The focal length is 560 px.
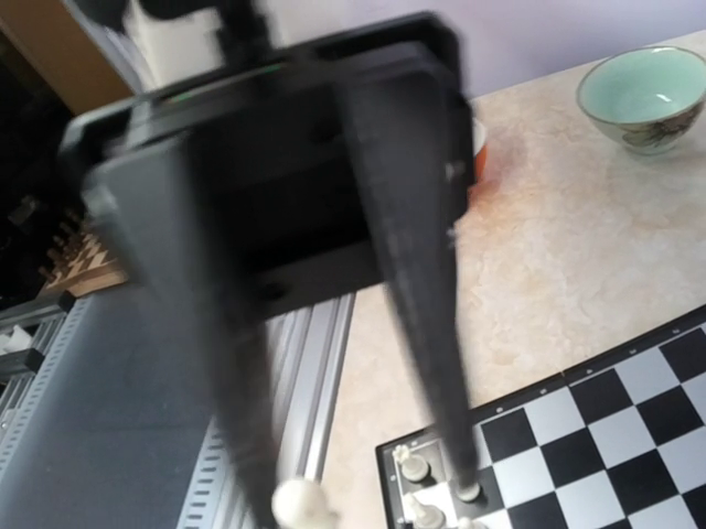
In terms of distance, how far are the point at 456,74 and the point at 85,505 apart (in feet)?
1.82

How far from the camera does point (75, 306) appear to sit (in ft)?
2.70

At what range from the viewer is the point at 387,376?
0.45 m

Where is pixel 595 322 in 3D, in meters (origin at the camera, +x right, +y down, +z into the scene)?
(0.181, 0.042, 0.390)

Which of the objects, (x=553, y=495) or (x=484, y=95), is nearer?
(x=553, y=495)

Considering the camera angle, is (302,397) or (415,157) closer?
(415,157)

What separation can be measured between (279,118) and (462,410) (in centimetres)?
6.9

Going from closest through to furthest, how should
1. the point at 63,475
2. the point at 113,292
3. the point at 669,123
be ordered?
the point at 669,123, the point at 63,475, the point at 113,292

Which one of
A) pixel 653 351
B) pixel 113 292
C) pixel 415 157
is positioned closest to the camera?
pixel 415 157

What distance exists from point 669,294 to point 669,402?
3.86 inches

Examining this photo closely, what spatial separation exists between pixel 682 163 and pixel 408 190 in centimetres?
45.2

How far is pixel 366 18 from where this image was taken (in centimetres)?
66.9

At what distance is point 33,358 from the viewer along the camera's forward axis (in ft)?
2.46

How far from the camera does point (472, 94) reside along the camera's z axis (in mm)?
724

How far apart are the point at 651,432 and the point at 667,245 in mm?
167

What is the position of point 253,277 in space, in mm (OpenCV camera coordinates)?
(-24, 3, 141)

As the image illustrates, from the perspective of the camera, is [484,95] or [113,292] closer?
[484,95]

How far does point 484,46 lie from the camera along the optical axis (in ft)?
2.20

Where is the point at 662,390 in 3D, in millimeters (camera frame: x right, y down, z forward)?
(193, 77, 315)

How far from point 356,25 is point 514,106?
223mm

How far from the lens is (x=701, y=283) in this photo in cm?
36.5

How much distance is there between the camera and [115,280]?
79.4cm

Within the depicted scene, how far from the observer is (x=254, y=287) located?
0.465 ft
